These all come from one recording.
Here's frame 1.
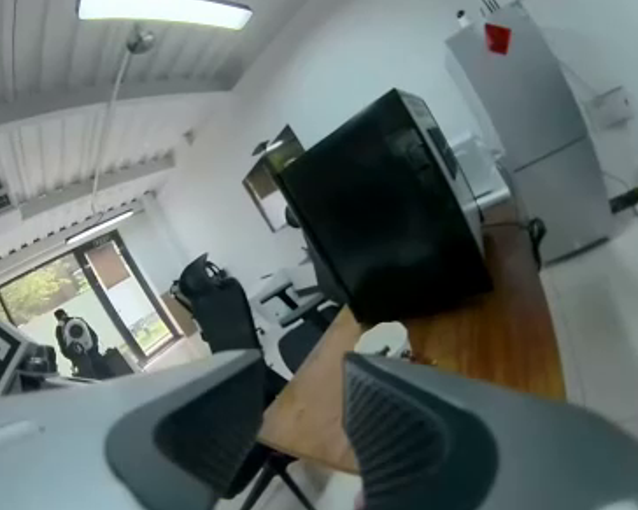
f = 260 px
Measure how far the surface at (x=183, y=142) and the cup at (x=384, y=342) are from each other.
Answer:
13 feet
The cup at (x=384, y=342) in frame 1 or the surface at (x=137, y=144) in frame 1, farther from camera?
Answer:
the surface at (x=137, y=144) in frame 1
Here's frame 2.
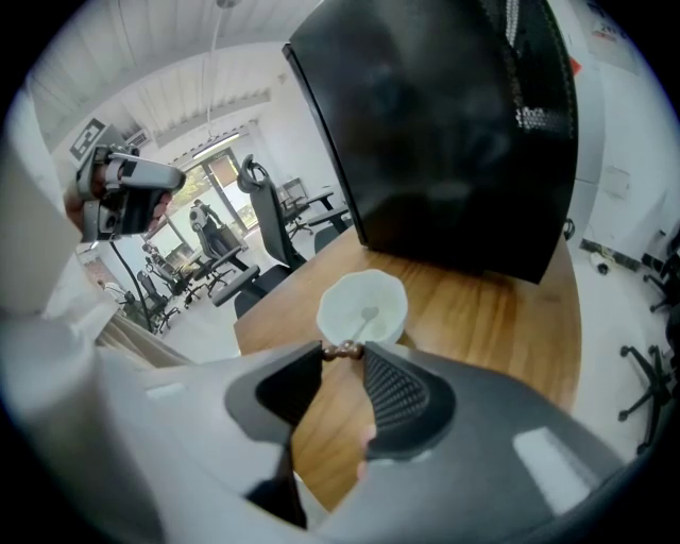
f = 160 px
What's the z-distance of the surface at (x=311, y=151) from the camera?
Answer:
8 feet
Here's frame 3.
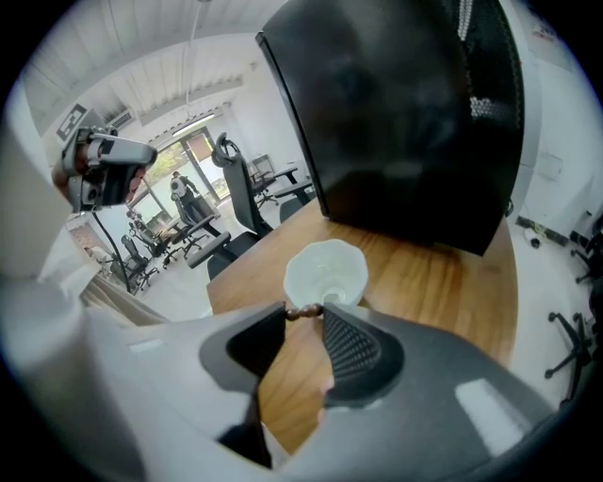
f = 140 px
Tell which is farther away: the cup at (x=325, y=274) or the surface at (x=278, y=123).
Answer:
the surface at (x=278, y=123)
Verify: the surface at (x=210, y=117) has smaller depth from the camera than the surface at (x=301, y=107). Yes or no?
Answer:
no
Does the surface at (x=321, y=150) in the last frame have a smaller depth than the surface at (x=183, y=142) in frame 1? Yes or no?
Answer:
yes
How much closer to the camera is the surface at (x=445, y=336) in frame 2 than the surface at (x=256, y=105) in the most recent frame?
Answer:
7 feet
